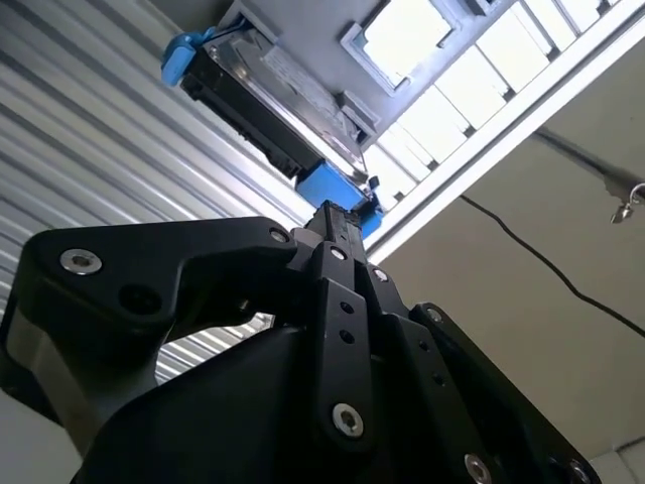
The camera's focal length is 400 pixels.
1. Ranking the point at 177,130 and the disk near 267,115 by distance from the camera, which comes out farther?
The point at 177,130
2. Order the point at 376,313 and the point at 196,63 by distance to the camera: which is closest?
The point at 376,313
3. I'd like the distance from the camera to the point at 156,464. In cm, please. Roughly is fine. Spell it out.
Five centimetres
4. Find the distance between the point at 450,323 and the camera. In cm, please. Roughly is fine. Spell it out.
Eleven centimetres
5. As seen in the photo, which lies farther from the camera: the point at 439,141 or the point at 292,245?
The point at 439,141
